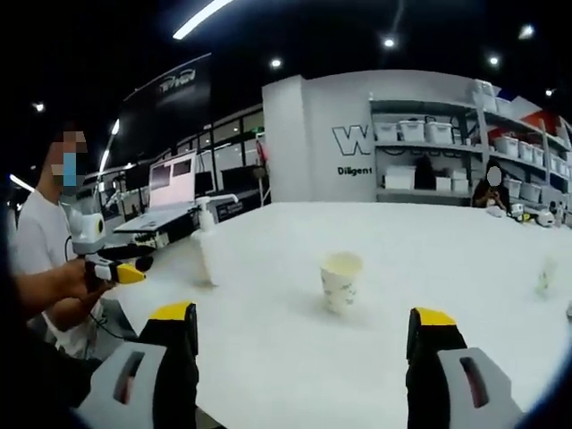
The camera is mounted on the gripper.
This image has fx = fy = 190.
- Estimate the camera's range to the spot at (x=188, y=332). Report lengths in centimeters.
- Approximately 6.9 centimeters.
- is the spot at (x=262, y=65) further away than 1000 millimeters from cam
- Yes
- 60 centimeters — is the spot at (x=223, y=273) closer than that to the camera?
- Yes
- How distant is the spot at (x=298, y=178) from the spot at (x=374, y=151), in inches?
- It's about 51.7 inches.
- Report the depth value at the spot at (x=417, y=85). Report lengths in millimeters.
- 1943 millimeters or so.
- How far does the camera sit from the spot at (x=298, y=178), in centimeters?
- 302.7 centimeters.
